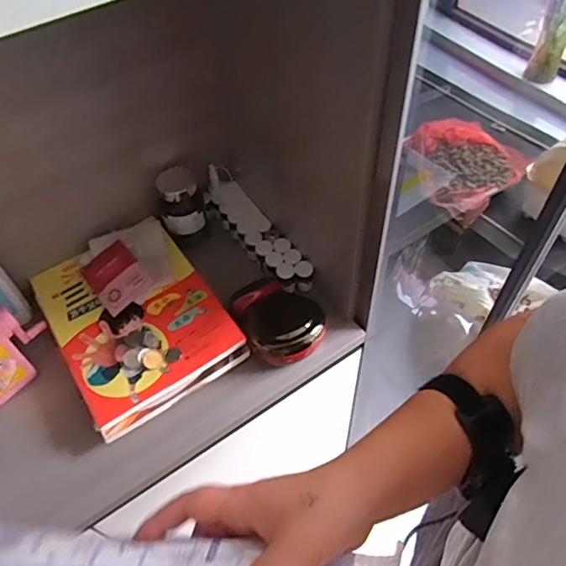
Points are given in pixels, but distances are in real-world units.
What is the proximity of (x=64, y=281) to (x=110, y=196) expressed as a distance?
0.380 feet

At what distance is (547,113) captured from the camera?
6.444 ft

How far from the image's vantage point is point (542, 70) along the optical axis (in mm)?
2056

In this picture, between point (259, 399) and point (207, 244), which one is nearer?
point (259, 399)

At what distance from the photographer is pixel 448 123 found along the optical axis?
158.7 centimetres

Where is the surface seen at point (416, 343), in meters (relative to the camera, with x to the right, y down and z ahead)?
(0.441, 0.199, 1.690)

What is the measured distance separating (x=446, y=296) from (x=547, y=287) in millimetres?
253

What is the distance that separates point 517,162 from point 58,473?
155.9cm

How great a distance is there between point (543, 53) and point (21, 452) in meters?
2.31

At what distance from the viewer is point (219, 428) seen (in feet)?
1.80

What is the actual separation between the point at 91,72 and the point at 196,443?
407 mm

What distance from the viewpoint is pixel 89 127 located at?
0.57 meters

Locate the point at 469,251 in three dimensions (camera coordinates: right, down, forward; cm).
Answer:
(56.3, -9.5, 154.2)

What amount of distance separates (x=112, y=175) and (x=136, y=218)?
61 millimetres

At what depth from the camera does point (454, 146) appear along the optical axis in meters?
1.59

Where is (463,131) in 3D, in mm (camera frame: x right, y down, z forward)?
(566, -474, 1595)

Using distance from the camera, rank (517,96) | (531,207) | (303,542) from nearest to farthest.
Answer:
(303,542) < (531,207) < (517,96)

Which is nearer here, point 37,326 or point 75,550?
point 75,550

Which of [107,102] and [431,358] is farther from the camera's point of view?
[431,358]

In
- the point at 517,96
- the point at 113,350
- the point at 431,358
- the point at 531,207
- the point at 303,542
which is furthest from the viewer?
the point at 517,96

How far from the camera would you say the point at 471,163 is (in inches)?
62.72

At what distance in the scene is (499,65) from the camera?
2.11 meters

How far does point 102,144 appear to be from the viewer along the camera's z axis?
0.59 m
